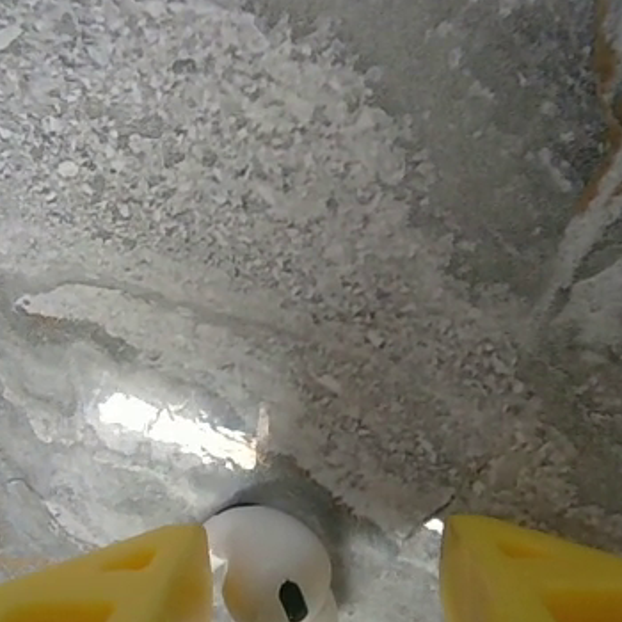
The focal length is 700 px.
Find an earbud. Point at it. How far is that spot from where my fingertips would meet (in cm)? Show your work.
Where the fingertips would meet: at (327, 550), depth ~ 9.4 cm
Earbud: at (278, 564), depth ~ 9.2 cm
Forward = object depth - fingertip depth = 9.2 - 9.4 = -0.2 cm
Right of the fingertips ~ -0.7 cm
Down from the fingertips ~ 0.1 cm
Distance = sqrt(forward**2 + right**2 + down**2) = sqrt((-0.2)**2 + (-0.7)**2 + 0.1**2) = 0.7 cm
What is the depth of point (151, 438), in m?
0.10
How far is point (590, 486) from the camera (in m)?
0.08
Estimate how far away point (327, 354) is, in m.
0.09
